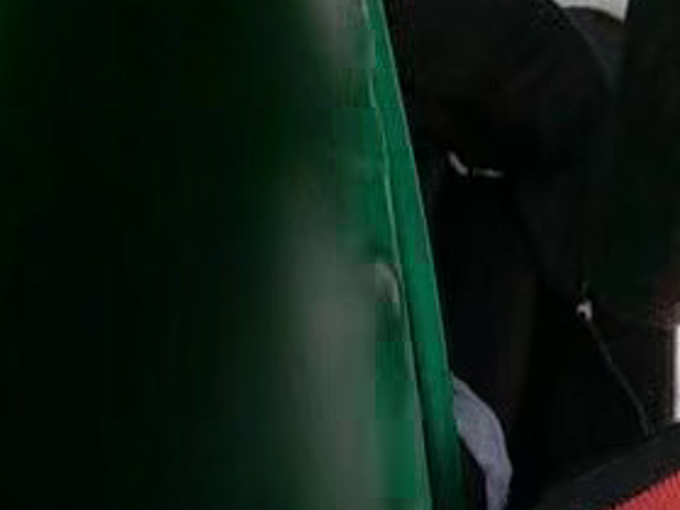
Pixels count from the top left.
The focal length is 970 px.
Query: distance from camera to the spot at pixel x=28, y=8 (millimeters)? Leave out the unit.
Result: 104
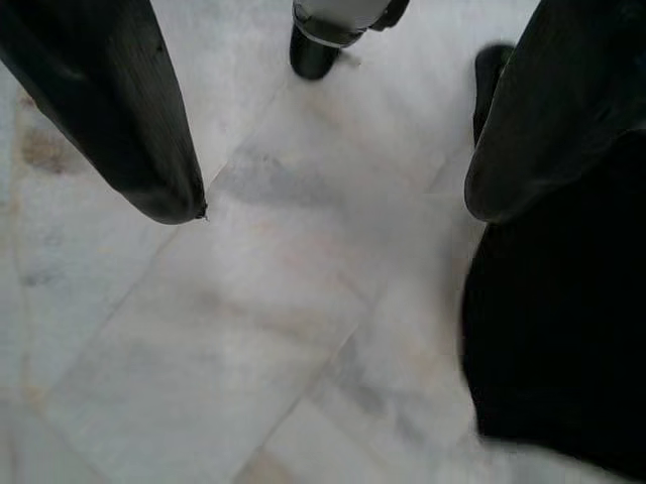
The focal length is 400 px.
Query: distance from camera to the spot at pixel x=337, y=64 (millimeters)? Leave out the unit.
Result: 579
